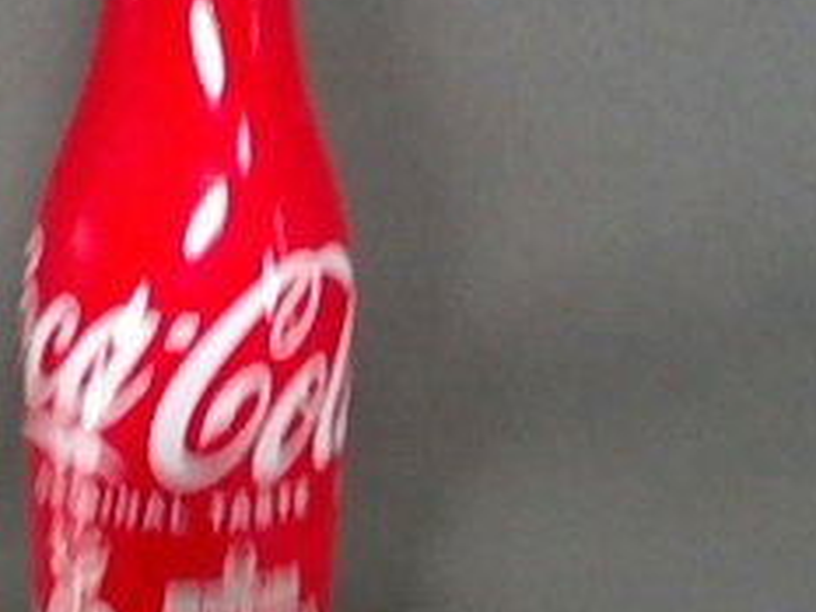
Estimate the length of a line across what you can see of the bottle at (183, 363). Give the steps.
Actual span ≈ 4.7 cm
Opposite edges: (22, 363), (348, 363)
Span in pixels = 348 - 22 = 326 px
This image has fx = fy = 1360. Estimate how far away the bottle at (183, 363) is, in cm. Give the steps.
Depth = focal length · actual span / span in pixels = 1360 · 4.7 / 326 = 19.6 cm
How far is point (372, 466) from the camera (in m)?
0.239
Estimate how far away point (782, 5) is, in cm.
22.5
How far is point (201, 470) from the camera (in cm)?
18.5
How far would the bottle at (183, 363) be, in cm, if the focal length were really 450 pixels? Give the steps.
Depth = focal length · actual span / span in pixels = 450 · 4.7 / 326 = 6.5 cm
